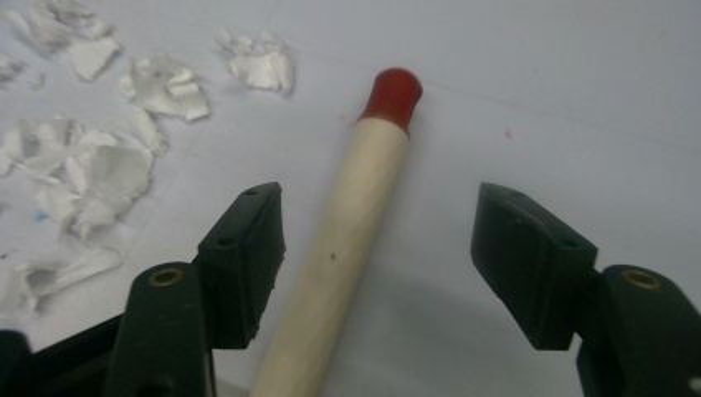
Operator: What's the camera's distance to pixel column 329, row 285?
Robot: Roughly 5 in.
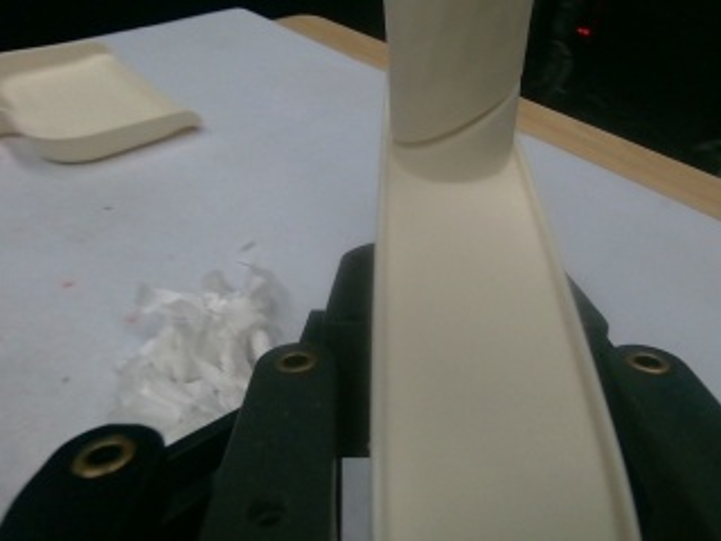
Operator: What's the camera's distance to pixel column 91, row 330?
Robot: Roughly 9 in.
